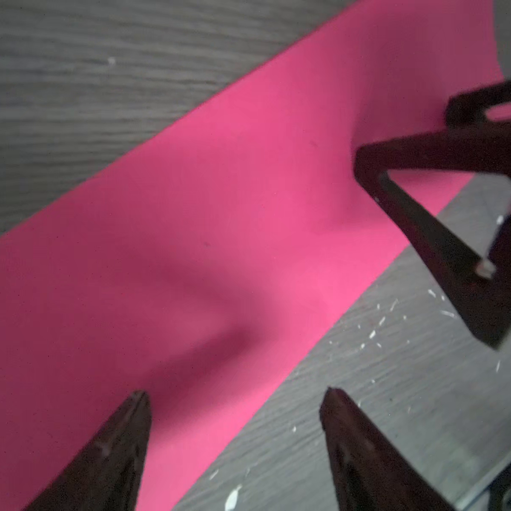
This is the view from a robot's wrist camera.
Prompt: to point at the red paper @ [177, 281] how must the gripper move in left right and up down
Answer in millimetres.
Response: 19mm to the left; 33mm up.

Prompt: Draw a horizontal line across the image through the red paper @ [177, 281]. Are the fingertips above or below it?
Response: Below.

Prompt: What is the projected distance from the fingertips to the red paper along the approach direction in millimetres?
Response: 22mm.

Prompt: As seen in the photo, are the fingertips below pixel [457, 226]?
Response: Yes.

